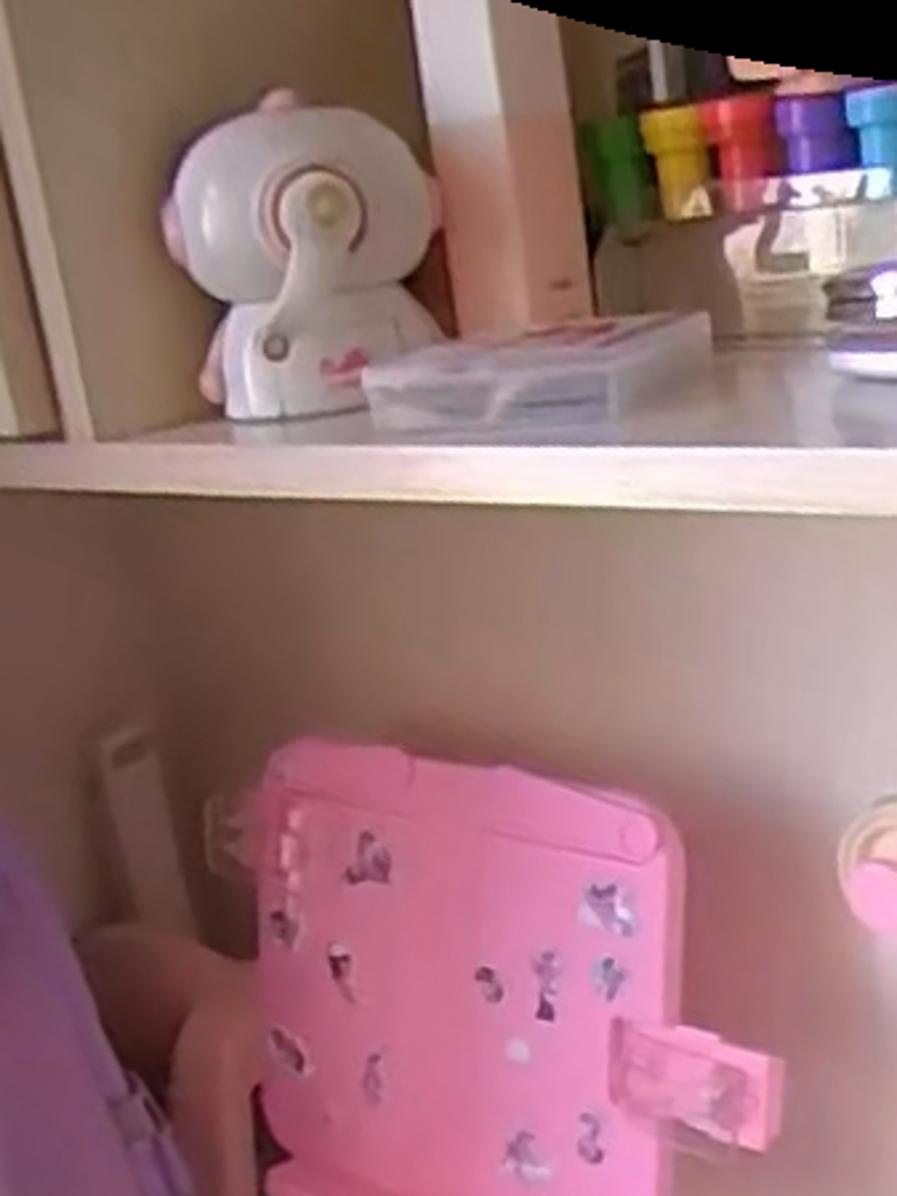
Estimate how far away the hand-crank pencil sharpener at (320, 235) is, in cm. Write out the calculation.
Opposite edges: (284, 88), (284, 420)
True size: about 9.9 cm
Size in pixels = 420 - 88 = 332 px
Focal length: about 1580 px
Depth = focal length * true size / size in pixels = 1580 * 9.9 / 332 = 47.1 cm
